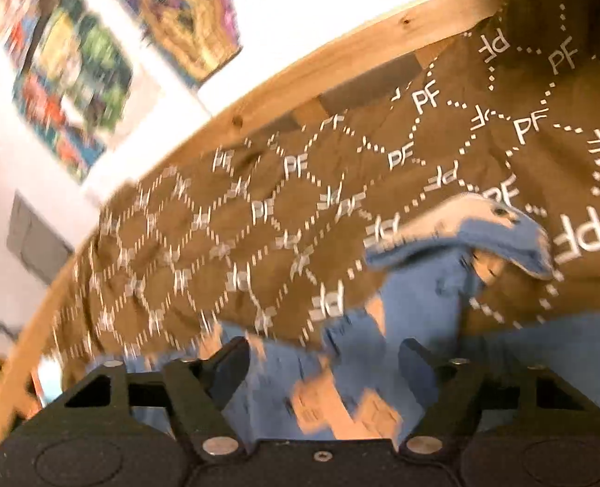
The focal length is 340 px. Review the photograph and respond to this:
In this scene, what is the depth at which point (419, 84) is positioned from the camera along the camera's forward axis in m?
0.319

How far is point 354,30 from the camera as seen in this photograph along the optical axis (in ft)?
1.169

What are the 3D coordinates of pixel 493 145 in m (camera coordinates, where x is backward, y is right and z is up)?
(-0.229, 0.146, 0.078)

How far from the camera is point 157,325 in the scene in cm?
44.1

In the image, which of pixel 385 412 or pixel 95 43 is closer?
pixel 385 412

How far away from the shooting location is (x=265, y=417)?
270 millimetres

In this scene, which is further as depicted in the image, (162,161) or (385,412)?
(162,161)

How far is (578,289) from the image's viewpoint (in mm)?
137

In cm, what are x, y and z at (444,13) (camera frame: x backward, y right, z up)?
(-29.5, 15.1, 25.5)

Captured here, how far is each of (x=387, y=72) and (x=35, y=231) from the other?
1.553 m

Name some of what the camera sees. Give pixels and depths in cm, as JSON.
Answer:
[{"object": "brown blanket", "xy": [412, 165], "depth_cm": 30.6}, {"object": "raised cuff", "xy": [482, 239], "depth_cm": 15.3}, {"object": "wooden rail", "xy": [343, 54], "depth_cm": 37.7}]

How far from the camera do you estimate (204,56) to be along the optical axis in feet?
1.624

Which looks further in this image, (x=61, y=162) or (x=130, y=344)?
(x=61, y=162)

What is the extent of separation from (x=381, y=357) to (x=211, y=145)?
44.5cm

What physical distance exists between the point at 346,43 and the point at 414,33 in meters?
0.082

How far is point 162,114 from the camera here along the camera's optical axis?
0.607 metres

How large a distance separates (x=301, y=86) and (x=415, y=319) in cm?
34.7

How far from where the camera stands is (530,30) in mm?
198
